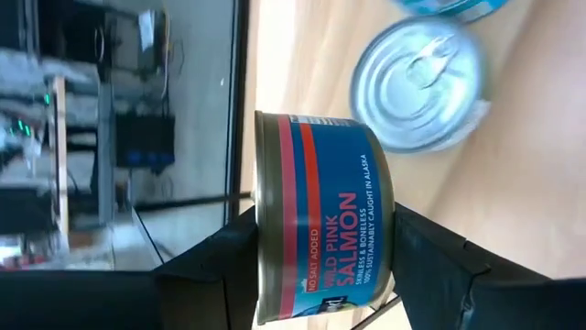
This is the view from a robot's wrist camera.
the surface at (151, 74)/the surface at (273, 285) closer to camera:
The surface at (273, 285)
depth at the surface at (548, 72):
0.20 metres
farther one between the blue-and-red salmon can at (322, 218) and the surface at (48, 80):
The surface at (48, 80)
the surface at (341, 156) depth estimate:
0.10 metres
